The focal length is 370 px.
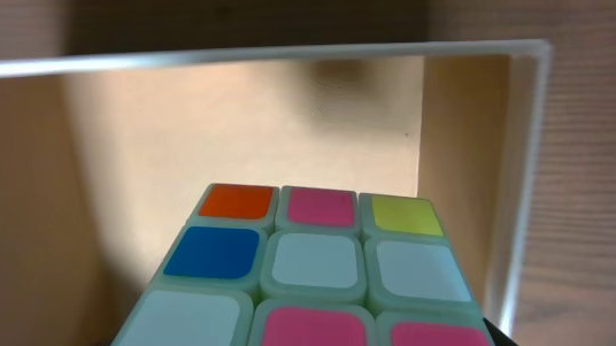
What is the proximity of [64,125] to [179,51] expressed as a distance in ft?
0.23

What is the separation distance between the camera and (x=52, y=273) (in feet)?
0.56

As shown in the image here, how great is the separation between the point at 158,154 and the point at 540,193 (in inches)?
7.98

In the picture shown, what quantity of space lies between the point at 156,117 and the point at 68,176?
5.2 centimetres

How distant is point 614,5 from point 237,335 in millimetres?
208

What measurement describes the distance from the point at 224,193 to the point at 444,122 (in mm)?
109

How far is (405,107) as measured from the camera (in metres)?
0.18

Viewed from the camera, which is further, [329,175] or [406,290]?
[329,175]

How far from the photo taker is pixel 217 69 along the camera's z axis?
0.598ft

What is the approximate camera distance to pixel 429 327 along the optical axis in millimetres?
63

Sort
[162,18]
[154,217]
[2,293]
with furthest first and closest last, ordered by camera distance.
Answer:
[154,217], [162,18], [2,293]

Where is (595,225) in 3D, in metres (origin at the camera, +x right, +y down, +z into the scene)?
(0.153, 0.028, 0.197)

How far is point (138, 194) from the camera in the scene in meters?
0.21

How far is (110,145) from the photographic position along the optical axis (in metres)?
0.20

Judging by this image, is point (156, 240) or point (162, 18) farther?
point (156, 240)

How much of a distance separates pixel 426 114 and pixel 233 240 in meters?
0.13

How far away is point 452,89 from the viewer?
0.507 ft

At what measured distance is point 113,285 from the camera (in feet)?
0.71

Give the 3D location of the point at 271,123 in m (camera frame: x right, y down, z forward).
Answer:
(-0.018, -0.025, 0.188)

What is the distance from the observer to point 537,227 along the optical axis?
7.85 inches

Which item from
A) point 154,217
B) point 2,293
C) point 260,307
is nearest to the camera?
point 260,307

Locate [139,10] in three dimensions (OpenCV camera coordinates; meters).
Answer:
(-0.081, -0.078, 0.178)

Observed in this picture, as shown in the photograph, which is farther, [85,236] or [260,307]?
[85,236]
